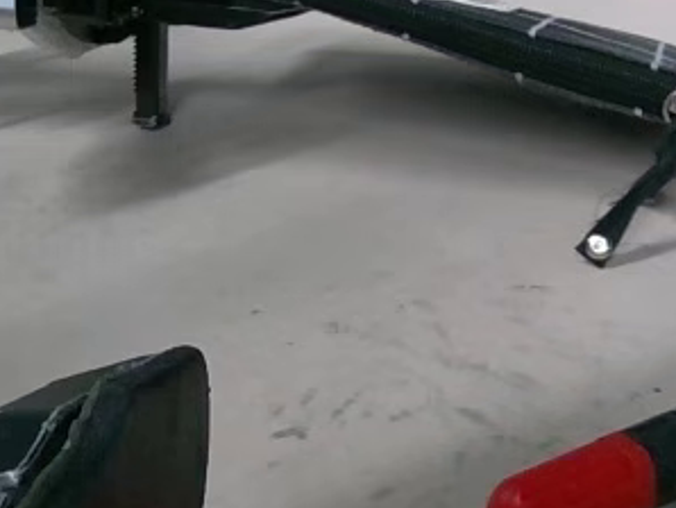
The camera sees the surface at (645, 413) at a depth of 21 centimetres.
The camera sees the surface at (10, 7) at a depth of 34 centimetres.
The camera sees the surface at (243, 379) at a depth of 24 centimetres.
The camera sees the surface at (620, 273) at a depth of 26 centimetres.
